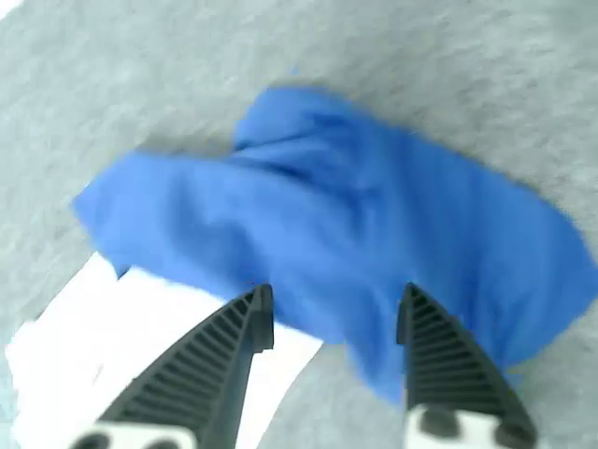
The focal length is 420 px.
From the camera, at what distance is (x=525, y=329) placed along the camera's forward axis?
249 mm

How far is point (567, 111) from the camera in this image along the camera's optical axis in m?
0.26

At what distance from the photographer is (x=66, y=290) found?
337mm

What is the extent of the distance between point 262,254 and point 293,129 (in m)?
0.09

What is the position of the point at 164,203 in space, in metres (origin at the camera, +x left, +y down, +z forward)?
(0.094, -0.016, 0.299)

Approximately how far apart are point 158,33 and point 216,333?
29.9 centimetres

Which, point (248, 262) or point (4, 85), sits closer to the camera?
point (248, 262)

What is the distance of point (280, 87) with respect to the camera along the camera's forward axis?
30.7 cm

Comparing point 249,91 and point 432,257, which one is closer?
point 432,257

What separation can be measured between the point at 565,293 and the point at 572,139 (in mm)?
95

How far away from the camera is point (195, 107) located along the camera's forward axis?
32.1cm

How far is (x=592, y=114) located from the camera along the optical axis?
0.26 meters

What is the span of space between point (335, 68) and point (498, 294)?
18.4 cm

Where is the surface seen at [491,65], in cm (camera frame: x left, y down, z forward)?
(-12.6, -10.4, 27.6)

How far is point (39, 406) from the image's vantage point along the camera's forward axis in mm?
318

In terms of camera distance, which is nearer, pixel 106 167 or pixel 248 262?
pixel 248 262

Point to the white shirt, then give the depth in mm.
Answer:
(113,347), 319 mm

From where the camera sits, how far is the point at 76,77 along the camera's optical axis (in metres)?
0.35
